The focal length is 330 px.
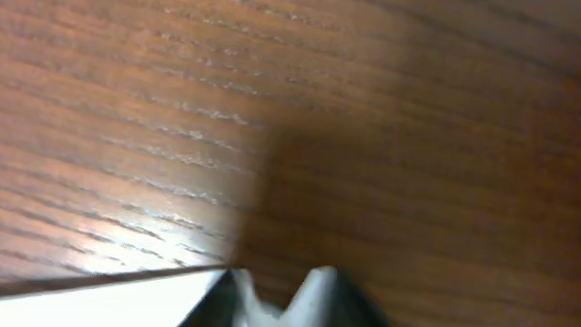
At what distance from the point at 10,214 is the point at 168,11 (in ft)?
0.252

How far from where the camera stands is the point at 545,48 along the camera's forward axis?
101mm

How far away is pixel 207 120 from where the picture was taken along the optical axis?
98mm

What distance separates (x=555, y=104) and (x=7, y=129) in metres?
0.165

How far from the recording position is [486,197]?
0.103 metres

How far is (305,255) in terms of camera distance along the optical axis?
101mm

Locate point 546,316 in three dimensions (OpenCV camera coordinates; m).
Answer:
(0.082, 0.049, 0.105)

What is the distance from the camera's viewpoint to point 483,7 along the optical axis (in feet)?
0.328

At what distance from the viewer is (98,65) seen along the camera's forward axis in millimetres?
96

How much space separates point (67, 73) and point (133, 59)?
0.79 inches

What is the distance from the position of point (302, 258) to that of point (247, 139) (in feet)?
0.131

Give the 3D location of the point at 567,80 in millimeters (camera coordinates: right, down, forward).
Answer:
(84, -25, 102)

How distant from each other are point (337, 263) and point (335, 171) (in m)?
0.028

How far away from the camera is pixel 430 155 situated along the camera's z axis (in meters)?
0.102

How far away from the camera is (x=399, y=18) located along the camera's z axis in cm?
9.9

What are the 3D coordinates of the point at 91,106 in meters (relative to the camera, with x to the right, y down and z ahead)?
(-0.059, -0.017, 0.097)

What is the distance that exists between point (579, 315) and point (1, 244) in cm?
18.1

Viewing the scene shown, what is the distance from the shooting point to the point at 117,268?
0.099m
